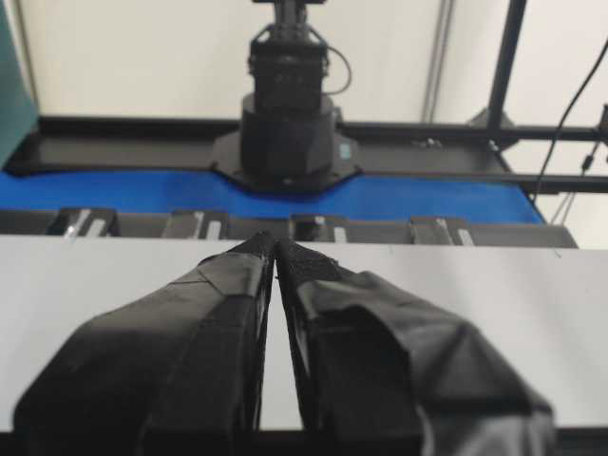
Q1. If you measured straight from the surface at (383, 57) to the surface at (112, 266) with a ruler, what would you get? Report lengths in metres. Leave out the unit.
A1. 1.27

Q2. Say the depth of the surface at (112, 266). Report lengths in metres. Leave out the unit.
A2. 0.35

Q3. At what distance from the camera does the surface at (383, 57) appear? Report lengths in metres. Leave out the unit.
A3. 1.50

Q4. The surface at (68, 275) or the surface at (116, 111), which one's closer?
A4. surface at (68, 275)

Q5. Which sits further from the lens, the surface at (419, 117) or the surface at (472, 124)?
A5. surface at (419, 117)

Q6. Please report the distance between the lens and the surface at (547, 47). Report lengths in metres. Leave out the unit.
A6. 1.54

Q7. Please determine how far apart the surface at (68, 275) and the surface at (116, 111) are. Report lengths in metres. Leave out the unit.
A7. 1.30

